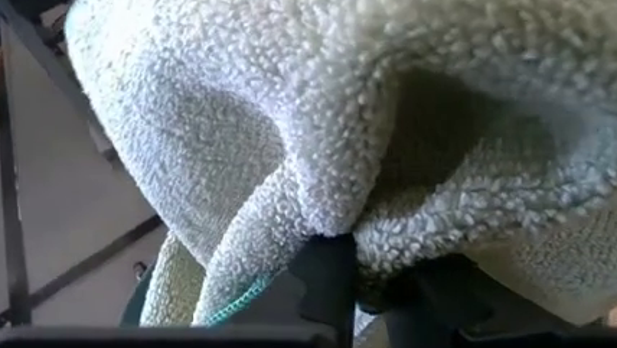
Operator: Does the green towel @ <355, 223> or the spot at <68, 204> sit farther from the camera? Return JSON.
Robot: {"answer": "spot at <68, 204>"}
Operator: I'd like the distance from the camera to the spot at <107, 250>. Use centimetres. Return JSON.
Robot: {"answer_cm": 171.1}
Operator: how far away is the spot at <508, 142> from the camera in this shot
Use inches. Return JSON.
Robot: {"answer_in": 3.3}
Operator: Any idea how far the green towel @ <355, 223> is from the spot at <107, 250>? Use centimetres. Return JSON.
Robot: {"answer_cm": 179.5}
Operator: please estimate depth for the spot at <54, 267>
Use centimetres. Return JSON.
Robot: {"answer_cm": 173.3}
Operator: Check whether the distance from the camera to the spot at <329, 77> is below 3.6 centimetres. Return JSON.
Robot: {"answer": false}
